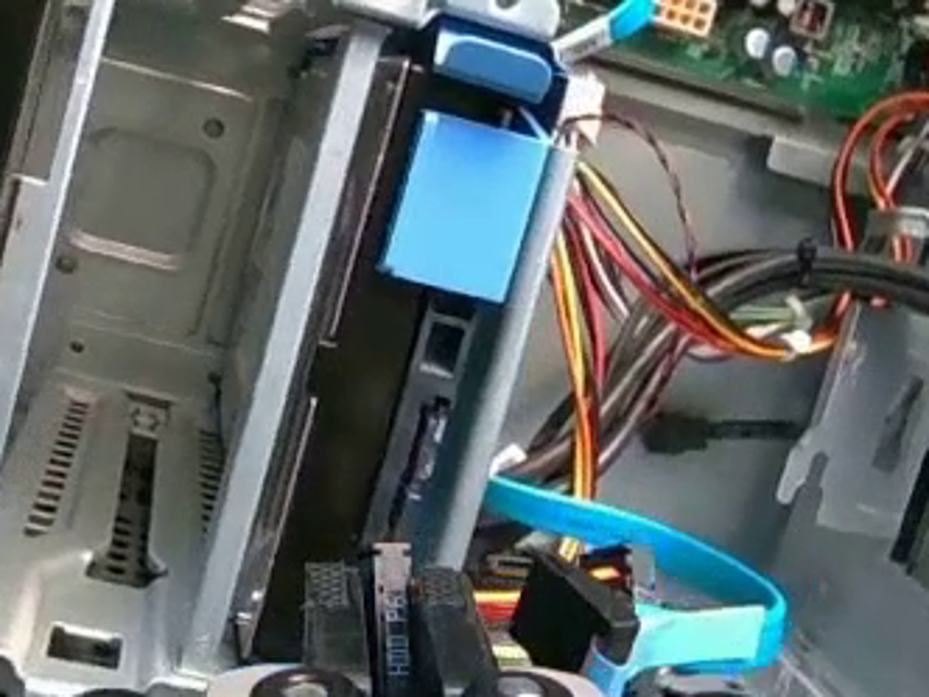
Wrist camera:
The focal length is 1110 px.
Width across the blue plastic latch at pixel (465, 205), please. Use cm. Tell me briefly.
I'd estimate 2.0 cm.
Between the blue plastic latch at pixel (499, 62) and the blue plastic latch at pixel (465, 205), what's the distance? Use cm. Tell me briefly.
Somewhere around 2.3 cm.
